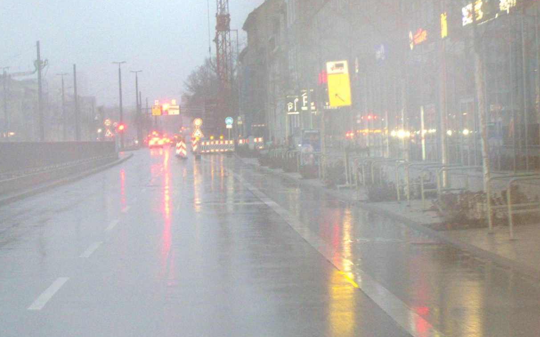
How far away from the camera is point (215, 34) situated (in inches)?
1670

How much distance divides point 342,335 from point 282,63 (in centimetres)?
771

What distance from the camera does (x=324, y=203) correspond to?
42606 millimetres

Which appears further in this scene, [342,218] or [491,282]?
[342,218]

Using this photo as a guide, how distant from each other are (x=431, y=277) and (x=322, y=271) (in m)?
3.00

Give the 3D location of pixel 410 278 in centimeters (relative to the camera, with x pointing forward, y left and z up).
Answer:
(4237, -389, -303)

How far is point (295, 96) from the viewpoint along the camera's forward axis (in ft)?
140

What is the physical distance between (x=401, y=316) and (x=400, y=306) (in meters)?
0.28

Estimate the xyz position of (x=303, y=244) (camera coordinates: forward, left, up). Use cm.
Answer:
(4260, -93, -210)

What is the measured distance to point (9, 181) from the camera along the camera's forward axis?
39.9 metres

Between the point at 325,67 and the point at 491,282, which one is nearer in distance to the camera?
the point at 491,282

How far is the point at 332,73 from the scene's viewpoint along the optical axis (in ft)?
139

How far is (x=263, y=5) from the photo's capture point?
1669 inches

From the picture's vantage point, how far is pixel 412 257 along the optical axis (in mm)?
42542

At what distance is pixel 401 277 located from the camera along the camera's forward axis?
1671 inches

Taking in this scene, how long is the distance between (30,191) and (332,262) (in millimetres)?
8652

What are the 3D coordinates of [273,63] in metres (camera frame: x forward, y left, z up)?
(42.47, -0.09, 2.90)

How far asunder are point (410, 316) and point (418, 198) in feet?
27.7

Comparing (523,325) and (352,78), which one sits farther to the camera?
(352,78)

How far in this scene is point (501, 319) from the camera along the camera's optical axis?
1397 cm

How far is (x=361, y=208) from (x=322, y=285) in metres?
2.41
